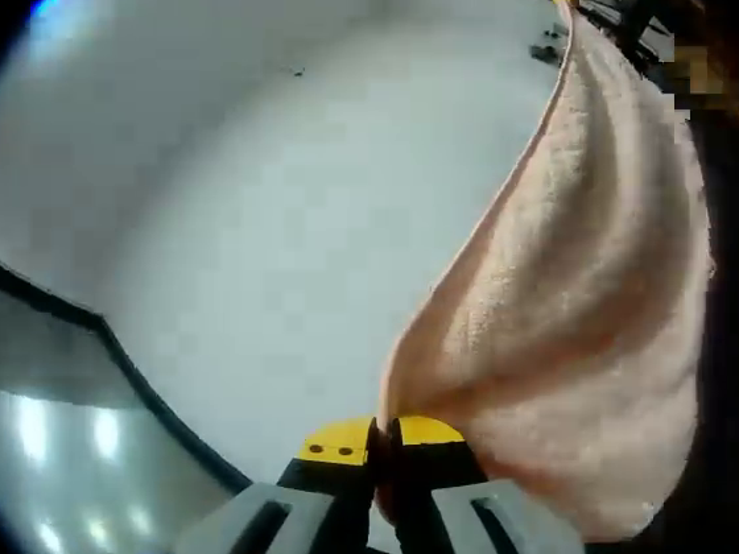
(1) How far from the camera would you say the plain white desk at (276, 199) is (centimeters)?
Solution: ~90.9 centimeters.
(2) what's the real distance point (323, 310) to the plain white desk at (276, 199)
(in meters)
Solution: ~0.437 meters.
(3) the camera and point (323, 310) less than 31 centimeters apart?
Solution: No.
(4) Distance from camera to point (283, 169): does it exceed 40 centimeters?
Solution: Yes.
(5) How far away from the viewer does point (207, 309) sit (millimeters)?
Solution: ~793 millimeters.
